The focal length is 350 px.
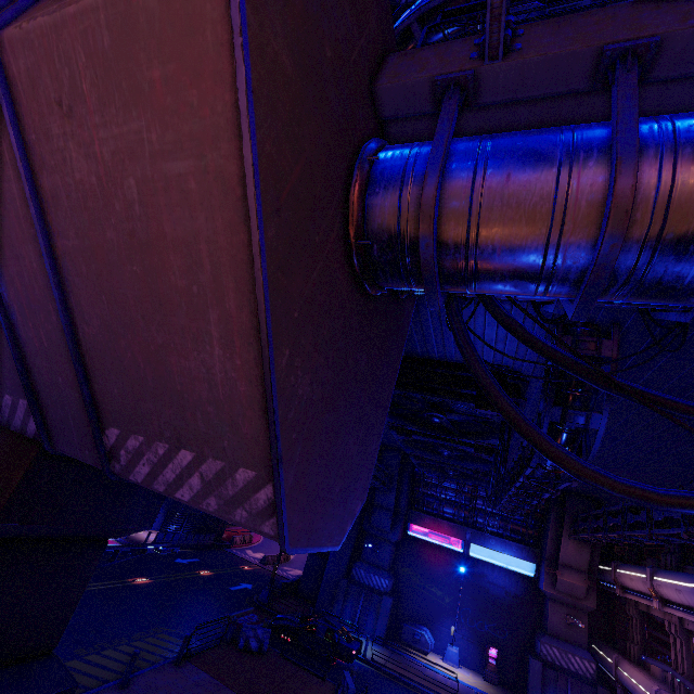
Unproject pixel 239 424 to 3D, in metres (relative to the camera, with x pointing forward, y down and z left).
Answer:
(3.37, 0.75, 1.05)

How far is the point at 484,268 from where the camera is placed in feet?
11.9

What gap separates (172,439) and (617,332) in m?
8.05

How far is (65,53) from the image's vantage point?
114 inches

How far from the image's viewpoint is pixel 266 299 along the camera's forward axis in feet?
8.98

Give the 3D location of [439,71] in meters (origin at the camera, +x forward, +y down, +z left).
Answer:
(3.75, -2.98, -1.00)

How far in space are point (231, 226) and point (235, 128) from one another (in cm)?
67

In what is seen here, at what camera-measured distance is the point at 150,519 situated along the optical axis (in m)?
7.31

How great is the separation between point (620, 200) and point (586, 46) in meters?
1.71

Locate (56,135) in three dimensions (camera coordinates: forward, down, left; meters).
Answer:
(3.23, -1.98, 2.70)

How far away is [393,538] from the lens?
88.2 ft

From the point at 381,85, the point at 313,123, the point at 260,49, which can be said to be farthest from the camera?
the point at 381,85

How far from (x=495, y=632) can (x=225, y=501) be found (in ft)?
101

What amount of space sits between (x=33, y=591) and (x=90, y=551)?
92cm

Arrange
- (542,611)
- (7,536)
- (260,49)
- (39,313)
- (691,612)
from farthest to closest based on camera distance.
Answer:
1. (542,611)
2. (691,612)
3. (7,536)
4. (39,313)
5. (260,49)

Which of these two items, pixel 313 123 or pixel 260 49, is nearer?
pixel 260 49

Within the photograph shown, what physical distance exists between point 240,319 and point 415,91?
3.30 meters

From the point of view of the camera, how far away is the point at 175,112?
8.63 feet

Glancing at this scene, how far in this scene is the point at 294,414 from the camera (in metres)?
3.35

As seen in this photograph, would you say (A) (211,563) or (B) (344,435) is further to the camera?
(A) (211,563)

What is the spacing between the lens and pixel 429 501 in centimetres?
2927

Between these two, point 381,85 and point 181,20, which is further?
point 381,85

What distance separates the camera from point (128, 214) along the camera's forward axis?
3150mm
